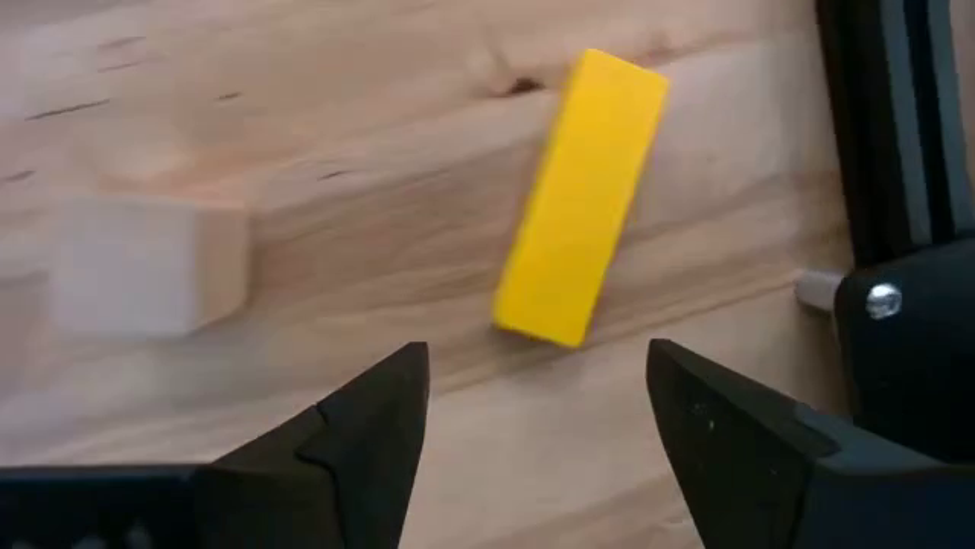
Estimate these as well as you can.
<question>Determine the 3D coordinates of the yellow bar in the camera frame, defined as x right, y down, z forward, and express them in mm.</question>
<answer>23, -21, 131</answer>
